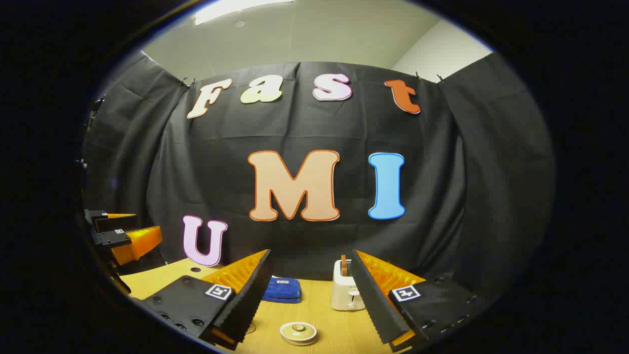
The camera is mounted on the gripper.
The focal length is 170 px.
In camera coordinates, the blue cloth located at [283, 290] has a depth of 44.8 cm.
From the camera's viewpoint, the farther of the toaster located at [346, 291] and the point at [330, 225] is the point at [330, 225].
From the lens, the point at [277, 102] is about 71.2 cm away.
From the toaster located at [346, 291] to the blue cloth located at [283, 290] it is 25.5 cm.
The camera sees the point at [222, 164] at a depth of 64.7 cm.
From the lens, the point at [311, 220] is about 62.9 cm away.
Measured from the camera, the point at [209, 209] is 62.4 cm away.
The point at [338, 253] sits 60.8 cm from the camera.
